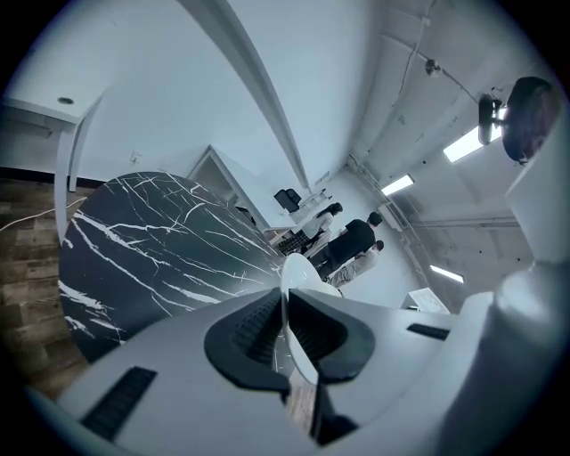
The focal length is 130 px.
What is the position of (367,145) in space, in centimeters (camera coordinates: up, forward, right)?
(195.2, 268.1, 202.2)

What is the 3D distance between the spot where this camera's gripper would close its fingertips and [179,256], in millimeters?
318

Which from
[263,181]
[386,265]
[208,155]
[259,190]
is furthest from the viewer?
[386,265]

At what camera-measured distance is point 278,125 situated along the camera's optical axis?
4.554 ft

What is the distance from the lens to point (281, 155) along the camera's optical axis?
199.7cm

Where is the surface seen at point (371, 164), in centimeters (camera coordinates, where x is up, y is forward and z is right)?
(179.7, 332.7, 256.0)

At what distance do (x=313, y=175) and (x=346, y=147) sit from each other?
119.9 centimetres

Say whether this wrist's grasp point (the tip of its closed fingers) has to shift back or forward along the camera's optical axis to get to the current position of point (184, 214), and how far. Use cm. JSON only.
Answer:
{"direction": "forward", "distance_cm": 26.8}

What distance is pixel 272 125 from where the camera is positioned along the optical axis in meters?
1.339

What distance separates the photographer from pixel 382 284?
12.969ft

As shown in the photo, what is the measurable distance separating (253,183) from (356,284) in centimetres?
476.6

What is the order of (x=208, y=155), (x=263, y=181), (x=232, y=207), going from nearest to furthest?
(x=232, y=207), (x=208, y=155), (x=263, y=181)

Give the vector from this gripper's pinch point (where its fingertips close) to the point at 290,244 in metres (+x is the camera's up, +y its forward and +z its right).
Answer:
(-0.346, 2.683, 0.126)

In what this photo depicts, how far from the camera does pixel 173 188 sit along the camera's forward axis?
0.395 meters

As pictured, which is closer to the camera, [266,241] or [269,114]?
[266,241]

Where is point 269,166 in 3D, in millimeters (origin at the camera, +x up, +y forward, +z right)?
(950, 2029, -239)

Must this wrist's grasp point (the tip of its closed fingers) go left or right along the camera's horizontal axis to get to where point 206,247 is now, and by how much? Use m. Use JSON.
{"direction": "left", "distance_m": 0.247}

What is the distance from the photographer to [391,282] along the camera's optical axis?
3872 mm

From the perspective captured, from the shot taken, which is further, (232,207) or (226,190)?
(226,190)

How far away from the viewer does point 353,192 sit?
434.9 cm

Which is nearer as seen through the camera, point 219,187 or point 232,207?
point 232,207

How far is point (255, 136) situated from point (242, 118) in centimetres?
31.6

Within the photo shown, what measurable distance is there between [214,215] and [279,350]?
52.8cm

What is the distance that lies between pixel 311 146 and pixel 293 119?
821 millimetres

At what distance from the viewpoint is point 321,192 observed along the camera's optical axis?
459.7 cm

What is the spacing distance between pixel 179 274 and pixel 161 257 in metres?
0.056

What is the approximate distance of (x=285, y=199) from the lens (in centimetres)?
253.3
